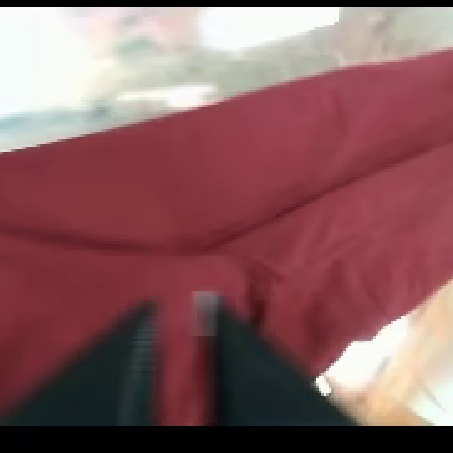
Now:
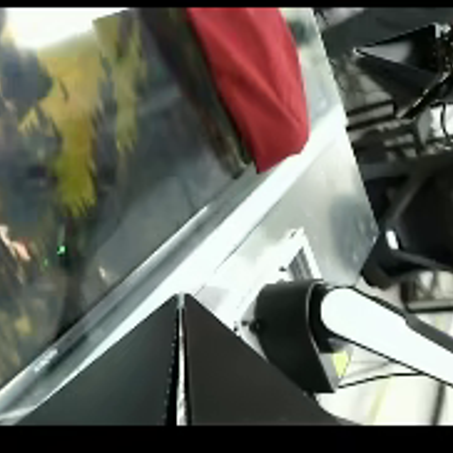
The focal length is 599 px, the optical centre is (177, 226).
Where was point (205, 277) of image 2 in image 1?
out of view
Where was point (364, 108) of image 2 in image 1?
out of view
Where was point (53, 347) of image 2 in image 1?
out of view
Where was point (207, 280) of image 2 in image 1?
out of view
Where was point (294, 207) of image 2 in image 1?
out of view
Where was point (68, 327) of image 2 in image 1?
out of view
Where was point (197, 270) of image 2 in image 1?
out of view
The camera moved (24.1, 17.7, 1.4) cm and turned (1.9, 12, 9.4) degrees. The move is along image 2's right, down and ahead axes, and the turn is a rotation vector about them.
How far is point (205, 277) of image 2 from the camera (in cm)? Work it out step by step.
Match in image 1: out of view, so can't triangulate
Estimated depth ≈ 69.8 cm
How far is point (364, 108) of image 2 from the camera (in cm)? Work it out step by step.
Match in image 1: out of view, so can't triangulate
Estimated depth ≈ 294.0 cm
